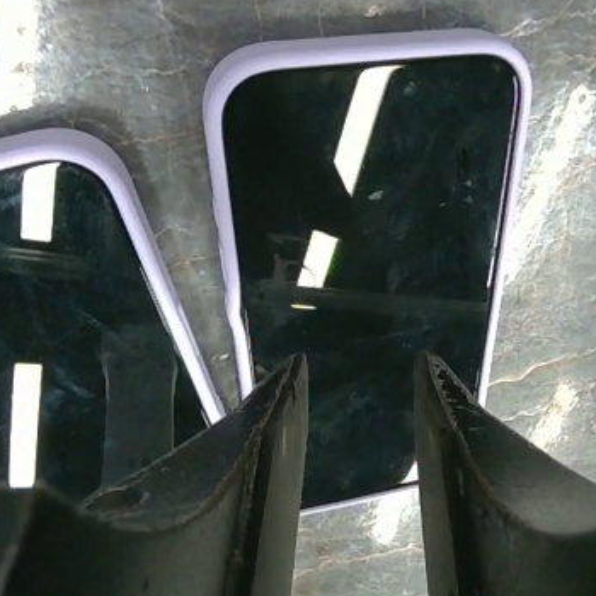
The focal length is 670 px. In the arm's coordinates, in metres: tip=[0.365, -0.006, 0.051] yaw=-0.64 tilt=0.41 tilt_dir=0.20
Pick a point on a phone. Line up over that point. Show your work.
Phone: at (366, 150)
Going straight down, the gripper lands at: (329, 295)
Offset right in the image ~ 0.009 m
Offset up in the image ~ 0.039 m
Image right, in the arm's axes = (cos(yaw), sin(yaw)) = (cos(-0.64), sin(-0.64)) = (0.802, -0.597)
Image up, in the arm's axes = (-sin(yaw), cos(yaw)) = (0.597, 0.802)
Move = offset right * image right + offset up * image up = 0.009 * (0.802, -0.597) + 0.039 * (0.597, 0.802) = (0.031, 0.026) m
Target = tip + move = (0.365, -0.006) + (0.031, 0.026) = (0.396, 0.020) m
Length of the move = sqrt(0.031**2 + 0.026**2) = 0.040 m
Lined up to begin with (within 0.02 m)? 0.040 >= 0.02, so no
